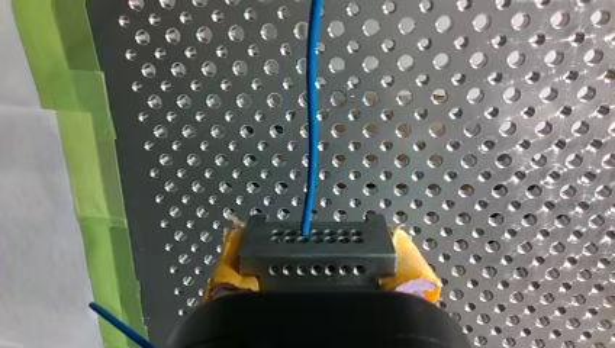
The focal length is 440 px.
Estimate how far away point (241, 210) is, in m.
0.31
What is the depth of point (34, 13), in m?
0.28
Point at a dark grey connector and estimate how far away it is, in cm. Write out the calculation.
Location: (316, 242)
Opposite edges: (240, 253), (395, 253)
Size in the image = 395 - 240 = 155 px
Physical size ≈ 4.1 cm
Distance = focal length * physical size / size in the image = 440 * 4.1 / 155 = 11.6 cm
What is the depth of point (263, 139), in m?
0.29
